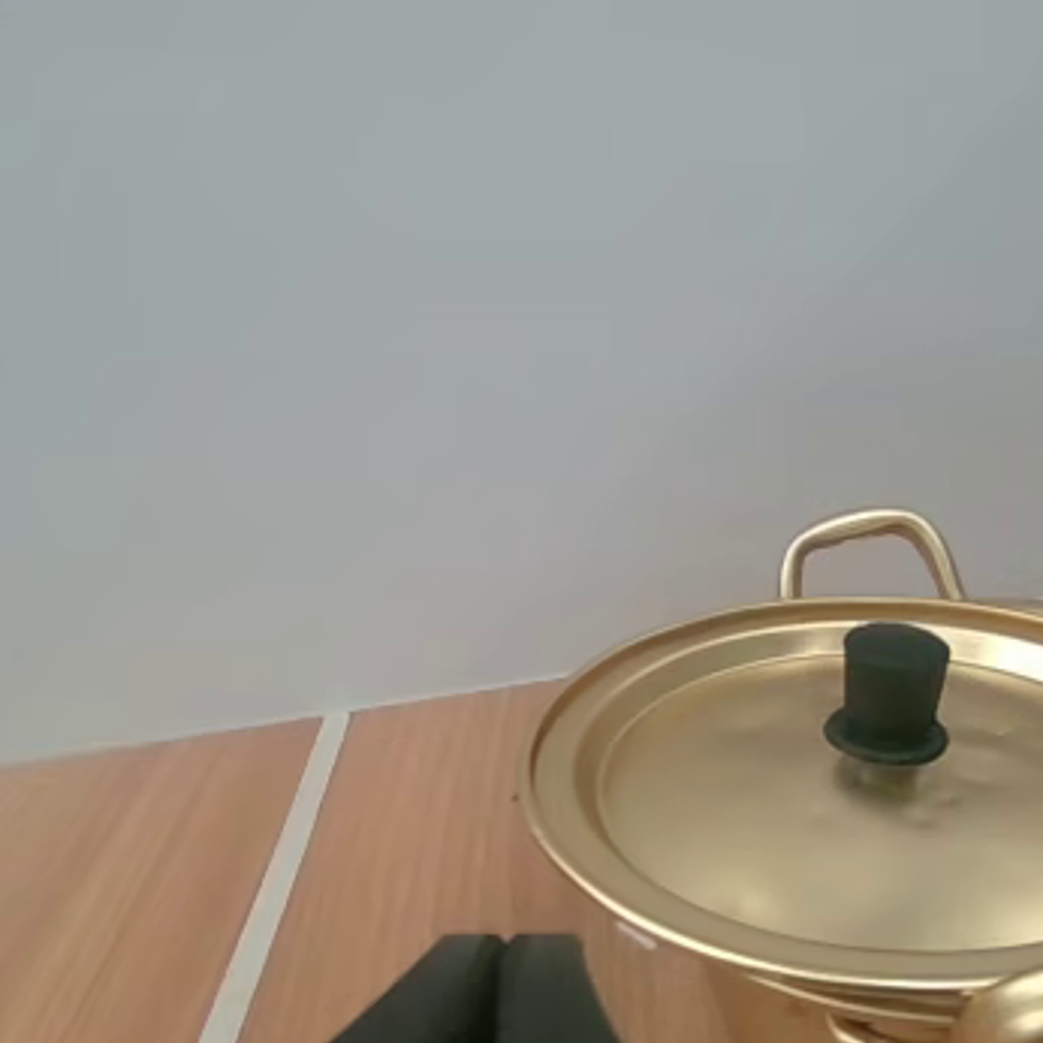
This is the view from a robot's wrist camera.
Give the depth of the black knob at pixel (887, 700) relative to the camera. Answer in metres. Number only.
0.258

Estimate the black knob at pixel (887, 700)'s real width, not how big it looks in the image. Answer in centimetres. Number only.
2.1

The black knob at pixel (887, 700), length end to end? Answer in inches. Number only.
1.3

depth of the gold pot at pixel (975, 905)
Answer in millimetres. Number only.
226

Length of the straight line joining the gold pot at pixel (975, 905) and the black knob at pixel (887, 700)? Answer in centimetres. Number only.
5.1

